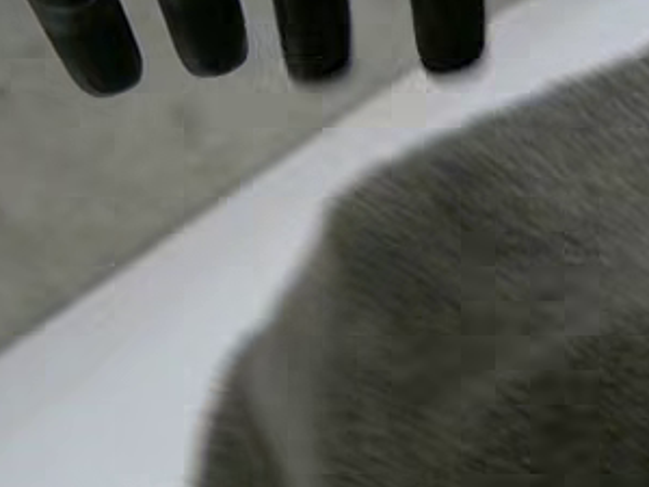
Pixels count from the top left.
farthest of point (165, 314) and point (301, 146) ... Point (301, 146).
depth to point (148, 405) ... 47cm.
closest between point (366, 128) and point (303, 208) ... Point (303, 208).
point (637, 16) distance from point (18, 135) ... 51cm.
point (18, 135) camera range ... 65cm.
